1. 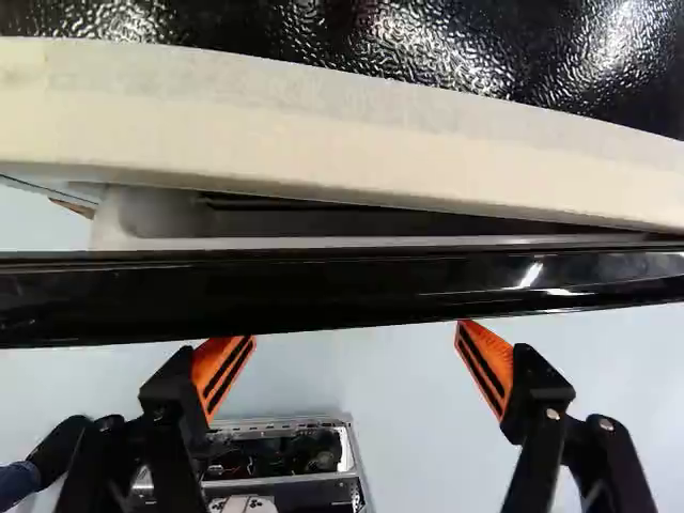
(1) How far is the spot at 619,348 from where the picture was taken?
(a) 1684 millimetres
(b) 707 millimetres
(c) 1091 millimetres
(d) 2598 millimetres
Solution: c
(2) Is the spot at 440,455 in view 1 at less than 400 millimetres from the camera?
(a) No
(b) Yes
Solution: a
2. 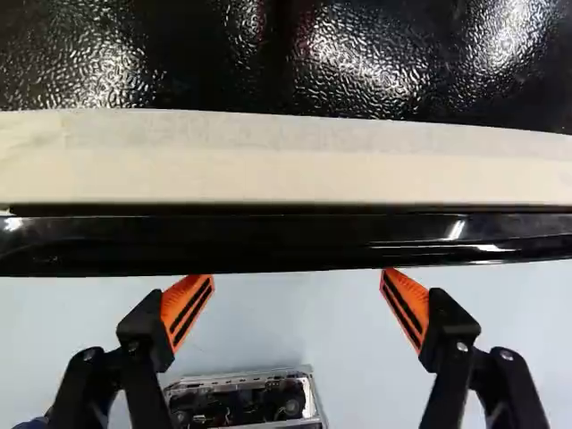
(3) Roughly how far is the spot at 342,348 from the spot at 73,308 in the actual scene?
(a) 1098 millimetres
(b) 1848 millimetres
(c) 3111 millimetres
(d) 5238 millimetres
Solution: a
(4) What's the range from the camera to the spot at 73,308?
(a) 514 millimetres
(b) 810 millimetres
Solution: b
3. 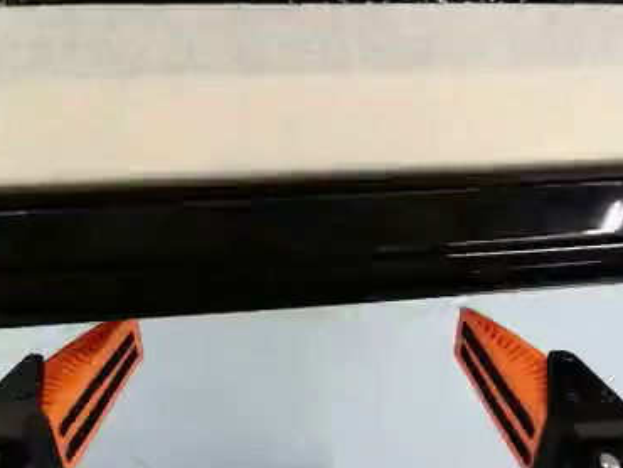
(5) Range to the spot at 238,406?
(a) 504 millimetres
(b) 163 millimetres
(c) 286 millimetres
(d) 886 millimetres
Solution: d
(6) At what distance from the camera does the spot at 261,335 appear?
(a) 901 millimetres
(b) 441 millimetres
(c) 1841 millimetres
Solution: a
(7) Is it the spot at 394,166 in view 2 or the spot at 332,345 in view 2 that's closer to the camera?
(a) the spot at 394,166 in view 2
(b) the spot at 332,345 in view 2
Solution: a
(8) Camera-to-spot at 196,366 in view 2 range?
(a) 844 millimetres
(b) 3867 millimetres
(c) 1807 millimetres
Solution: a
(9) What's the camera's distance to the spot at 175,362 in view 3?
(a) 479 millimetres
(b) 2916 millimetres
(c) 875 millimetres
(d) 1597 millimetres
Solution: c
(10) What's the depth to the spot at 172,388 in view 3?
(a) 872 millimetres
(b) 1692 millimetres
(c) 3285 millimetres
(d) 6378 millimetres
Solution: a
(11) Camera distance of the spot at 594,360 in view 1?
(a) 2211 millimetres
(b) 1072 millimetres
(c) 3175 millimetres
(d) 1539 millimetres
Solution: b
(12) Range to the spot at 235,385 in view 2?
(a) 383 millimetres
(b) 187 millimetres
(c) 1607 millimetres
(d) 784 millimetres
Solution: d
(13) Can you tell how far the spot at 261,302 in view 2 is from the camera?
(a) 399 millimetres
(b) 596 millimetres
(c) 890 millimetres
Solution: c
